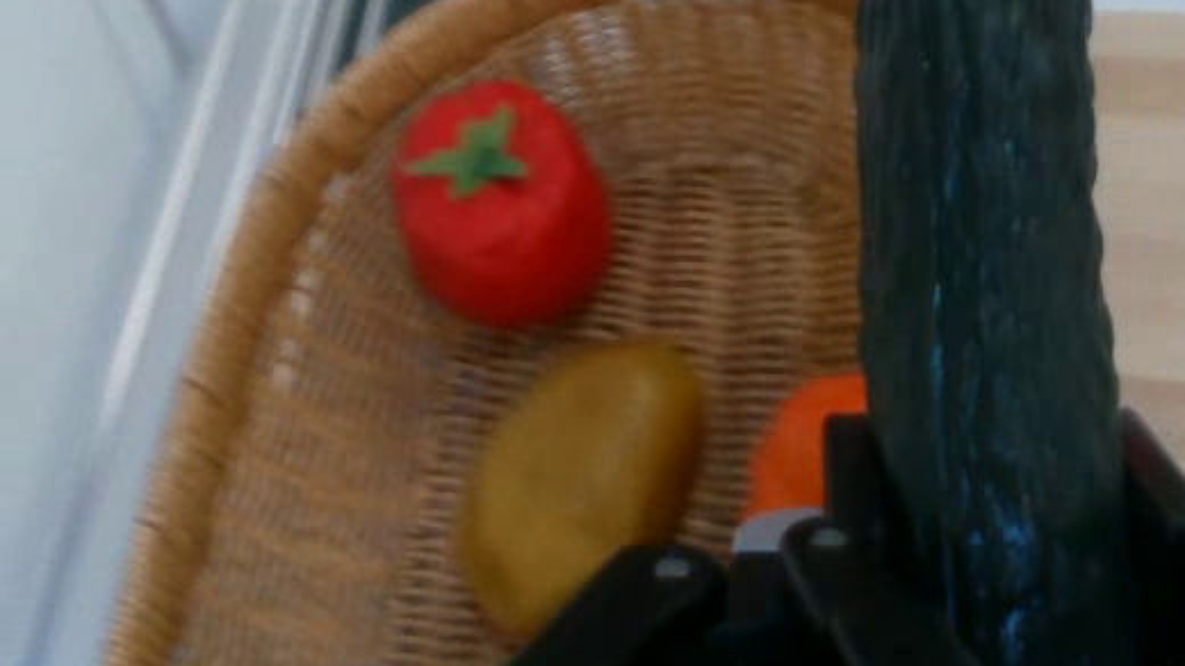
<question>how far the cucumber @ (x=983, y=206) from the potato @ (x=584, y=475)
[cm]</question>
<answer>roughly 24.1 centimeters</answer>
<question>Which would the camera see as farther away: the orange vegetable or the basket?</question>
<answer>the basket</answer>
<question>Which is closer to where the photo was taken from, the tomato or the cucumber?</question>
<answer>the cucumber</answer>
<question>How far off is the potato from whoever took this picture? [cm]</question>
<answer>roughly 37.6 centimeters</answer>
